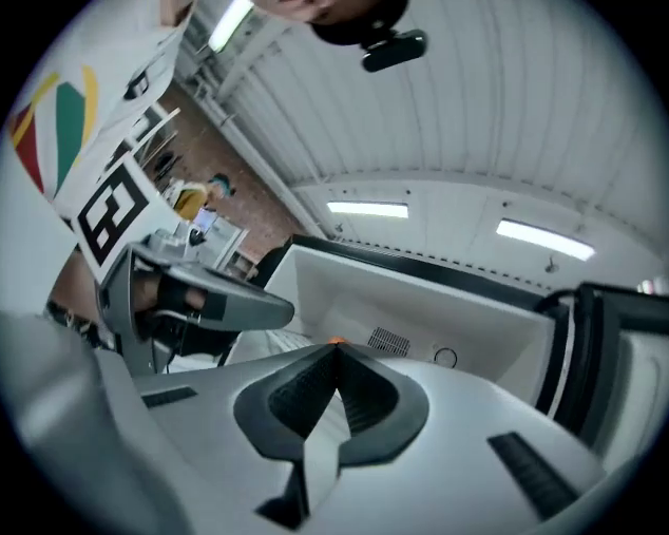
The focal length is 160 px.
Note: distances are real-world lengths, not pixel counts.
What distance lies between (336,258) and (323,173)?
2483 millimetres

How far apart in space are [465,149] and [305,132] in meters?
1.846

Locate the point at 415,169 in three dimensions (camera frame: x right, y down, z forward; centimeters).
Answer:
(89.0, -108.6, 148.8)

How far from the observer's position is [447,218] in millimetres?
1820

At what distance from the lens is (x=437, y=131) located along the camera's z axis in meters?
1.008

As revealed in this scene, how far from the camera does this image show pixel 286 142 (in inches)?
76.84

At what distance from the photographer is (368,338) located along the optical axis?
346 mm

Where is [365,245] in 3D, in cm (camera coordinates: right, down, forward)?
(71.5, -51.0, 360.3)

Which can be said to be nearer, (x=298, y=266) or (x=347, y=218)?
(x=298, y=266)

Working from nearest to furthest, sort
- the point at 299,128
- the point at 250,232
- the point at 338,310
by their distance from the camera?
the point at 338,310, the point at 299,128, the point at 250,232

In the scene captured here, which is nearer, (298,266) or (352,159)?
(298,266)

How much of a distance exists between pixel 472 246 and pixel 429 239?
2.206 feet

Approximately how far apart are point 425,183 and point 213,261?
7.733 feet

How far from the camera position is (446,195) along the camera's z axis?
5.052 feet

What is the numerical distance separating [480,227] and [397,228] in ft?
4.230

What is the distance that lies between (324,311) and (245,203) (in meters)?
2.703

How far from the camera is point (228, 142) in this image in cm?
182.9

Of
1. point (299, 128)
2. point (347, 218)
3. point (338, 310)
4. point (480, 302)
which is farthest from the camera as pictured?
point (347, 218)

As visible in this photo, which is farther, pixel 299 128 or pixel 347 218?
pixel 347 218

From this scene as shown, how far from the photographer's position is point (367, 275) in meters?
0.219

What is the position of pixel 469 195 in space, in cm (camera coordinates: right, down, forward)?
(148.0, -79.0, 135.7)

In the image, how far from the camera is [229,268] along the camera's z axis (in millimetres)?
2322

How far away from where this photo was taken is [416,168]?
1.468m
